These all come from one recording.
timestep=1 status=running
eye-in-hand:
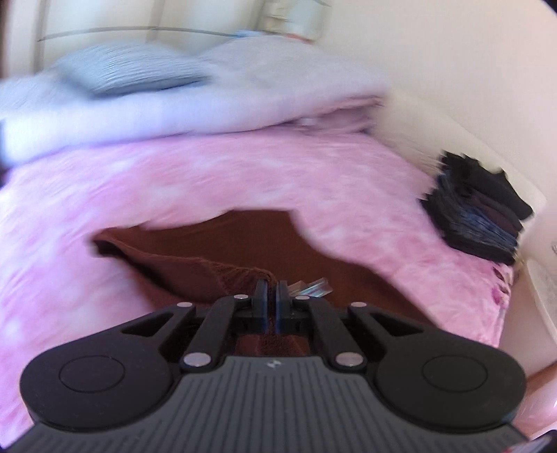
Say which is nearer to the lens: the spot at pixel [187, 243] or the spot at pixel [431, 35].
spot at pixel [187, 243]
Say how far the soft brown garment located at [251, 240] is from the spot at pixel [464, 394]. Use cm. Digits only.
37.5
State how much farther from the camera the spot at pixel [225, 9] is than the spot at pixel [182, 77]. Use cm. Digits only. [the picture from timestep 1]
85.2
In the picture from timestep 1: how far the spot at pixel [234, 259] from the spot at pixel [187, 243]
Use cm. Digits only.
7.2
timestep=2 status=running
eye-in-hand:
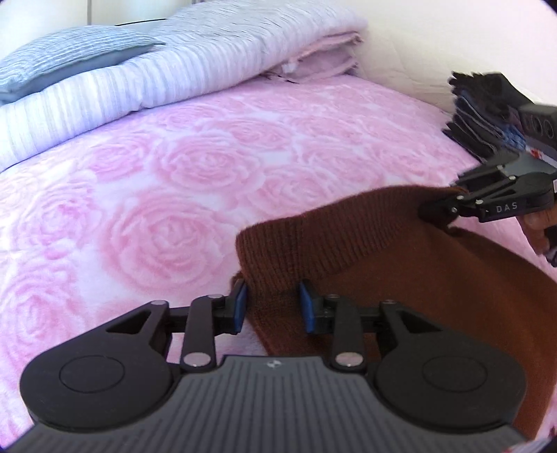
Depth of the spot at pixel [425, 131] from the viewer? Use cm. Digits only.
53.1
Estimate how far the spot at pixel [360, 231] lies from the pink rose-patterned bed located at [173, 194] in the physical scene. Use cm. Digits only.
18.6
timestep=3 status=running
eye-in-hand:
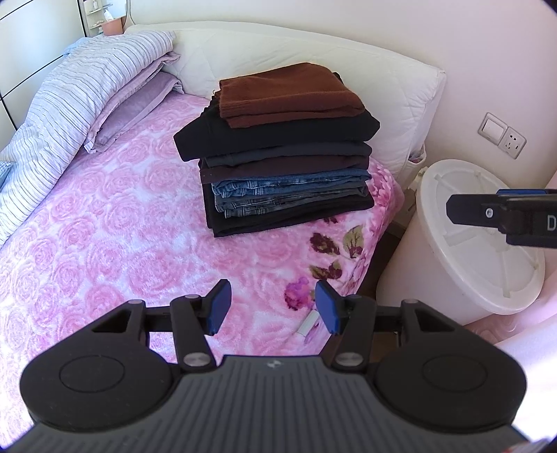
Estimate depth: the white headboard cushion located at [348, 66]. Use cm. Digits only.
60.4
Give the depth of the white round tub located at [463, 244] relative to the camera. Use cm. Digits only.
51.8
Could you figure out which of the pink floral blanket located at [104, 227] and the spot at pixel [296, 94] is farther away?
pink floral blanket located at [104, 227]
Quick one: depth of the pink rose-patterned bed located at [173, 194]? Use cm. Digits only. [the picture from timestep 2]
25.6
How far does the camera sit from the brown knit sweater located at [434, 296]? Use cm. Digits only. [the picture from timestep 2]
17.0
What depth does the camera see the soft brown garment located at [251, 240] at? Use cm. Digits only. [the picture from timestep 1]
40.4
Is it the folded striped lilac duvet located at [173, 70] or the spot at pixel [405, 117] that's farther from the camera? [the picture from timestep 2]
spot at pixel [405, 117]
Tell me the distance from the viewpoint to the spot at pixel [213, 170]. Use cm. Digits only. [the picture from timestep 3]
48.5
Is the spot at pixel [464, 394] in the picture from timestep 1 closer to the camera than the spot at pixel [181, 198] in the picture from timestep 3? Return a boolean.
true
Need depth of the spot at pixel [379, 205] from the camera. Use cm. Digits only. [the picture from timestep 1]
63.4
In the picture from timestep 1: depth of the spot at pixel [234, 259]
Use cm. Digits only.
36.5
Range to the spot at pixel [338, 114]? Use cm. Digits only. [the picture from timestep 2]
50.1
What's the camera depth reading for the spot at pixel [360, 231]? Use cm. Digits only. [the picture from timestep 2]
18.4
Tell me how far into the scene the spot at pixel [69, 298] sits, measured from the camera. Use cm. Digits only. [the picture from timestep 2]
15.1
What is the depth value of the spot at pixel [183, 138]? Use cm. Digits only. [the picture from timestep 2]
34.9
